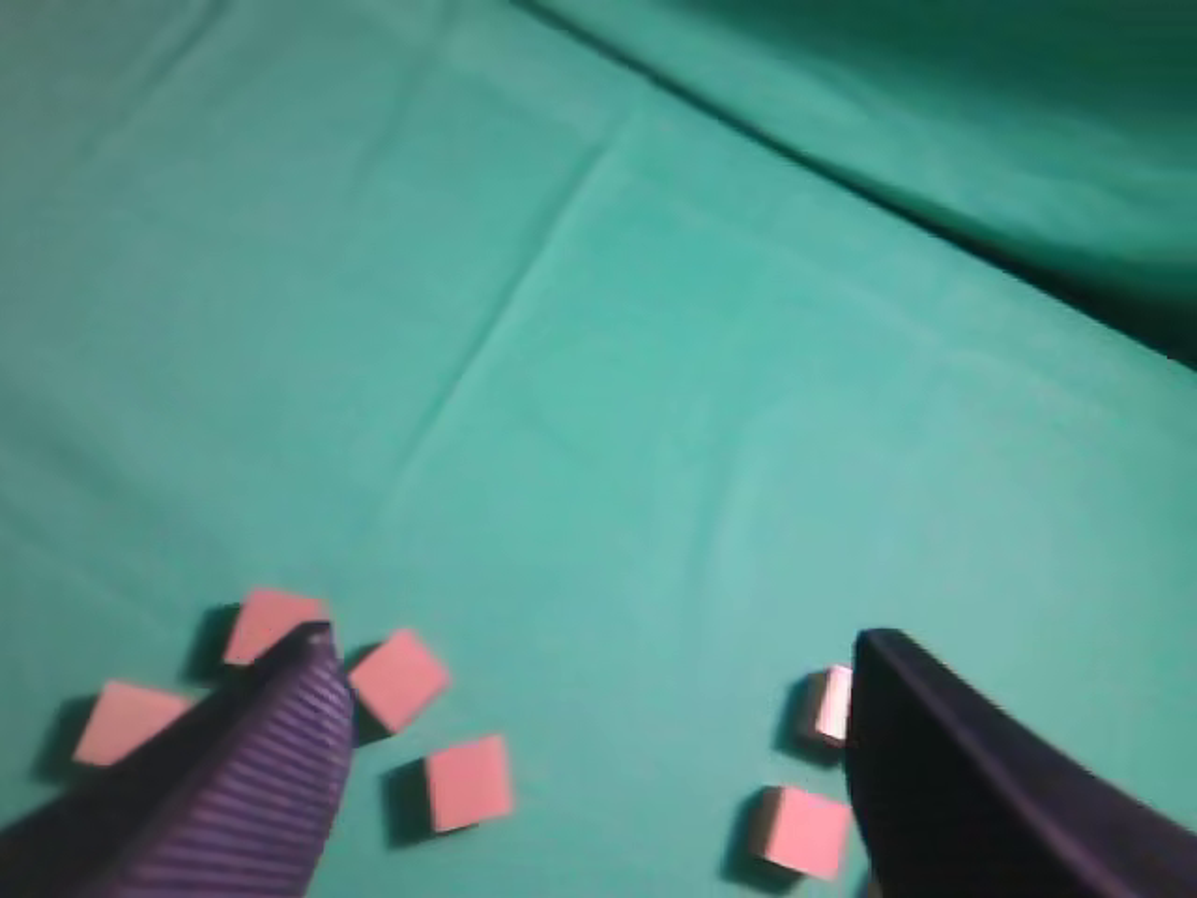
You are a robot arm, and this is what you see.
The pink cube @ (468, 775) measures 3.2 cm across.
